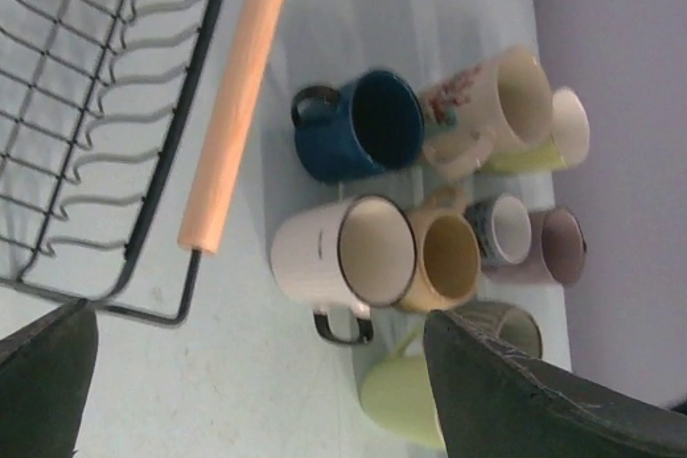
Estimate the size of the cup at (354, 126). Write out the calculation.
Physical size ≈ 11.5 cm
Edge pixels: (295, 142), (421, 110)
Apparent size = sqrt((421 - 295)^2 + (142 - 110)^2) = 130 px
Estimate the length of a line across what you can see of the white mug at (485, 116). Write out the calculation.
Physical size ≈ 8.5 cm
Edge pixels: (462, 70), (503, 152)
Apparent size = sqrt((503 - 462)^2 + (152 - 70)^2) = 92 px
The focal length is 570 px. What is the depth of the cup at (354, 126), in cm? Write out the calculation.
Distance = focal length * physical size / apparent size = 570 * 11.5 / 130 = 50.4 cm
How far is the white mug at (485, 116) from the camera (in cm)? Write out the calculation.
Distance = focal length * physical size / apparent size = 570 * 8.5 / 92 = 52.7 cm
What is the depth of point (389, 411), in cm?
51.7
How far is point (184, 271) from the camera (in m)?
0.456
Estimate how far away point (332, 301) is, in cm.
45.7
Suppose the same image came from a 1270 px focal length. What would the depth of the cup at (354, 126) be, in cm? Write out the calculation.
Distance = focal length * physical size / apparent size = 1270 * 11.5 / 130 = 112.3 cm
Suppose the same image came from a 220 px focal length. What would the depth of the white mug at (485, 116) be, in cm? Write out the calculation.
Distance = focal length * physical size / apparent size = 220 * 8.5 / 92 = 20.3 cm
